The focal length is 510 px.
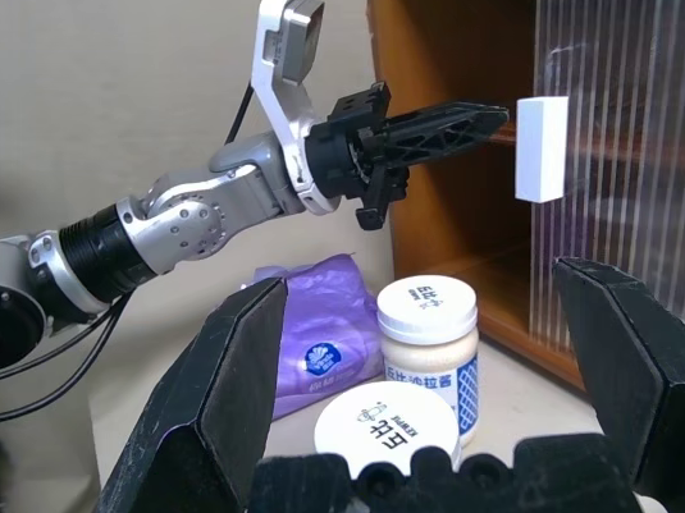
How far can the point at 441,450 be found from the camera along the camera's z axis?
0.06 metres

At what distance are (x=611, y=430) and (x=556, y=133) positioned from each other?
0.21m

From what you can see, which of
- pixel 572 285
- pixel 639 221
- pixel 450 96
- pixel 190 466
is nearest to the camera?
pixel 190 466

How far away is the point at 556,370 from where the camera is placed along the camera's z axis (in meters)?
0.31

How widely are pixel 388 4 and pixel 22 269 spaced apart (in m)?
0.31

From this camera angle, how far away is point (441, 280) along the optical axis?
28.9 centimetres

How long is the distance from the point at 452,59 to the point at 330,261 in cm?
21.2

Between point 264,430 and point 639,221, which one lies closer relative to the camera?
point 264,430

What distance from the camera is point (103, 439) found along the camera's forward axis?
29.4 centimetres

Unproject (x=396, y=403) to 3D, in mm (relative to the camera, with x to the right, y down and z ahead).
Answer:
(22, 60, 204)

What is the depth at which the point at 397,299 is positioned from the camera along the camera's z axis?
10.86 inches

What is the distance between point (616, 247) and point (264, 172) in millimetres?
200

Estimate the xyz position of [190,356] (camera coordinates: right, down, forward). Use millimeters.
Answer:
(-23, 15, 77)

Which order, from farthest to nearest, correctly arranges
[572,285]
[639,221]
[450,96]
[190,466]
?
[450,96], [639,221], [572,285], [190,466]

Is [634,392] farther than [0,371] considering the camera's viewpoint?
No

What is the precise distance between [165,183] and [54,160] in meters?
0.71

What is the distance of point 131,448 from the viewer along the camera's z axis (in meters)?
0.06

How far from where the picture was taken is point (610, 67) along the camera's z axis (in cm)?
23.8

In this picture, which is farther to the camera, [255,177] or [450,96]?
[450,96]

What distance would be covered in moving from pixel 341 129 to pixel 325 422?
0.519 ft

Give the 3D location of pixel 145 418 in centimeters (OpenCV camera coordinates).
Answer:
(-2.6, 2.2, 6.8)

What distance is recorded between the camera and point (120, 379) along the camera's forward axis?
35.9 cm

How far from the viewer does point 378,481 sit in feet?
0.20
